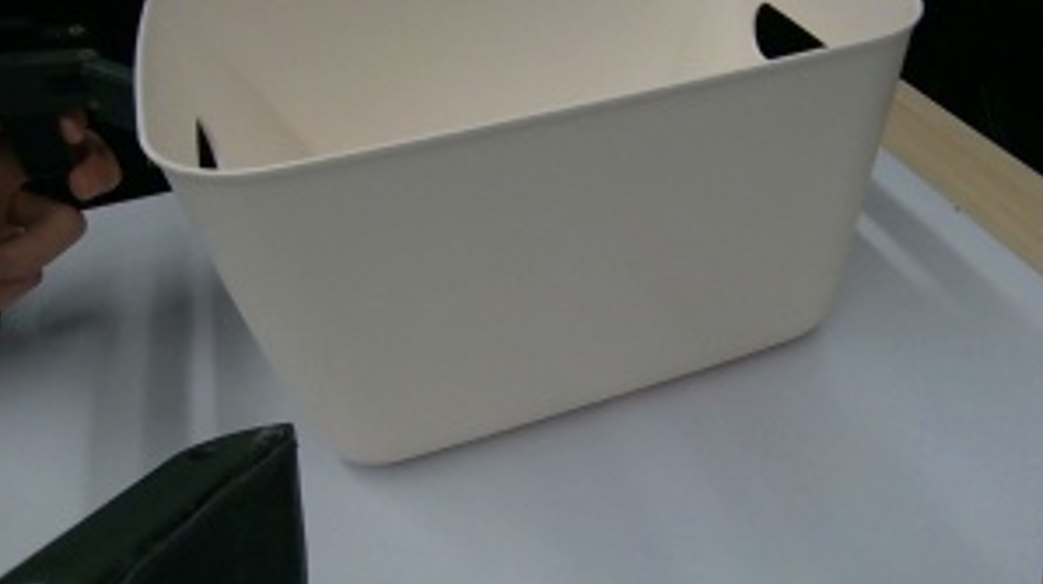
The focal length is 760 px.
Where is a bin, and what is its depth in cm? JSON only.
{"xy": [519, 173], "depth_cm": 22.8}
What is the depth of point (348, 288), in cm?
23.8
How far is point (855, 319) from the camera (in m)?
0.362
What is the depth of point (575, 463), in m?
0.316
